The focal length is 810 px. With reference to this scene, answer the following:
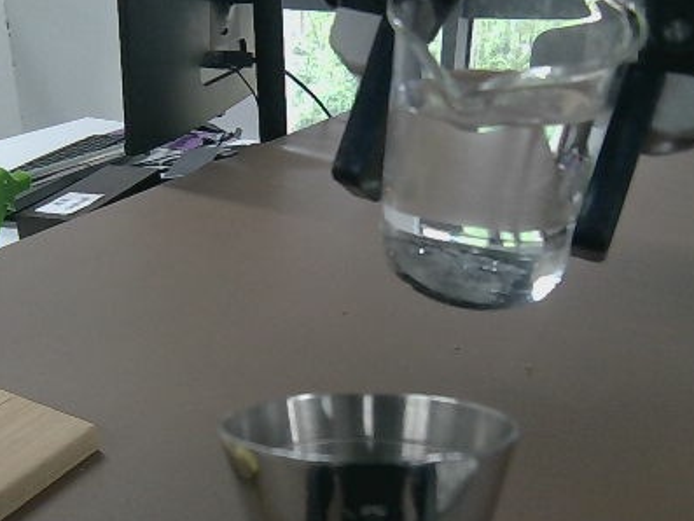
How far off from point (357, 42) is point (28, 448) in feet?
1.039

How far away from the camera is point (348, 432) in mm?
149

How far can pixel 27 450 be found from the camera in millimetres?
421

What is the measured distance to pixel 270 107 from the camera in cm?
115.7

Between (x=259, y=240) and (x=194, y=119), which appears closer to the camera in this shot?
(x=259, y=240)

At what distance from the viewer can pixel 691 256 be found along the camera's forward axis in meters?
0.748

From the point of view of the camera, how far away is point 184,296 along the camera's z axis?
2.134 ft

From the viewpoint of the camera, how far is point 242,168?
101.1cm

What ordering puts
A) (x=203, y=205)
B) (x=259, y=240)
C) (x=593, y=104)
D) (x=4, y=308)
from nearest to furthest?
(x=593, y=104) < (x=4, y=308) < (x=259, y=240) < (x=203, y=205)

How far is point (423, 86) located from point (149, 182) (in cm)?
99.0

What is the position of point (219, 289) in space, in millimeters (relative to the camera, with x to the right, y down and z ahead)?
(-105, 24, 663)

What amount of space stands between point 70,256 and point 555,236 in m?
0.629

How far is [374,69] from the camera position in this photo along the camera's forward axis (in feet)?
0.649

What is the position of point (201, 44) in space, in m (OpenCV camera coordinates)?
(-0.191, -0.283, 1.070)

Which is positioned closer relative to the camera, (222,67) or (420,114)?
(420,114)

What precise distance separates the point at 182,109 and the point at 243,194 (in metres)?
0.195

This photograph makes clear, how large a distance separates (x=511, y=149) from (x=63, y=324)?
0.507 m

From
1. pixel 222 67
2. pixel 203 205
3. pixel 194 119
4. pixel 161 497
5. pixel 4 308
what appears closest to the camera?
pixel 161 497

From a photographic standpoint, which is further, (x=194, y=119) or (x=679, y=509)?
(x=194, y=119)

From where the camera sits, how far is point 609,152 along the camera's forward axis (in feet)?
0.626

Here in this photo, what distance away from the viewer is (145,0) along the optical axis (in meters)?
0.905

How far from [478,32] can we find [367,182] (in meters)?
0.047

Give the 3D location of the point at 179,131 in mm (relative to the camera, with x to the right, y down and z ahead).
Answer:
(-213, -163, 1027)
